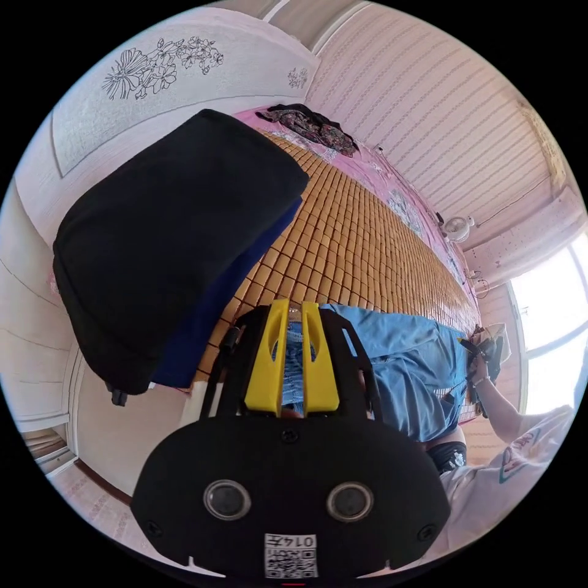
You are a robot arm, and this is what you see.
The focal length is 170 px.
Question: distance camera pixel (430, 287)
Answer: 59.5 centimetres

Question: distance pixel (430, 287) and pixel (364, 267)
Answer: 43.2 centimetres

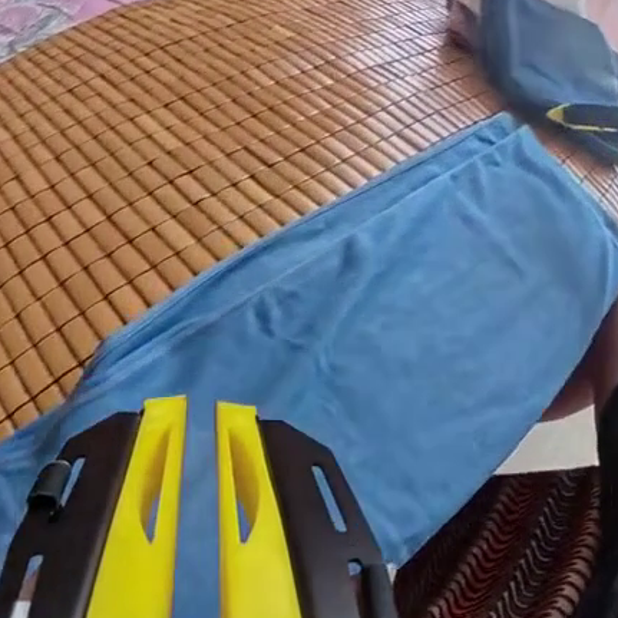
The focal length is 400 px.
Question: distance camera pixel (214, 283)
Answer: 33.0 centimetres

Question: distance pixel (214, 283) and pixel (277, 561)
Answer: 28.1 centimetres

